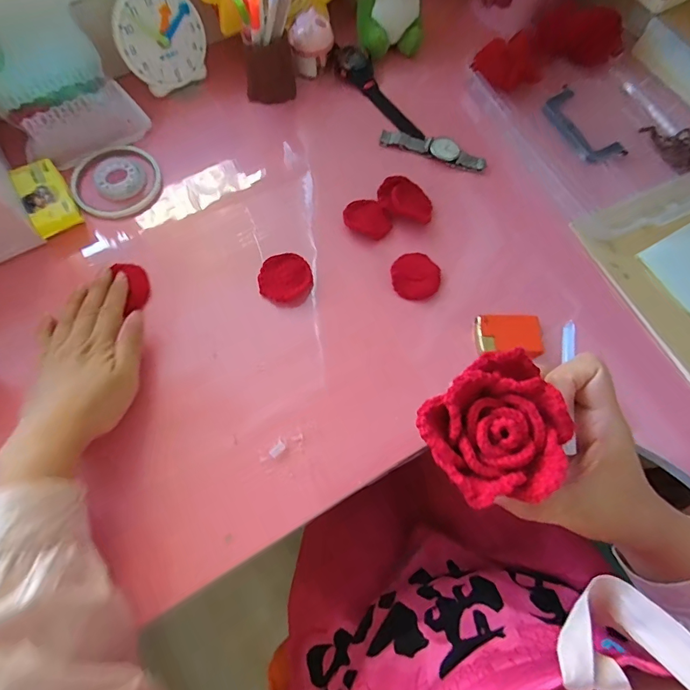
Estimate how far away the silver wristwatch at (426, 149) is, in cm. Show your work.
Edge pixels: (381, 132), (486, 162)
Actual size ≈ 11.8 cm
Apparent size = √((486 − 381)² + (162 − 132)²) = 109 px
Focal length ≈ 420 px
Distance from the camera = focal length × actual size ÷ apparent size = 420 × 11.8 ÷ 109 = 45.5 cm
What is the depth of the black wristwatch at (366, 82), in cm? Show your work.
Edge pixels: (331, 53), (425, 137)
Actual size ≈ 14.6 cm
Apparent size = √((425 − 331)² + (137 − 53)²) = 126 px
Distance from the camera = focal length × actual size ÷ apparent size = 420 × 14.6 ÷ 126 = 48.7 cm
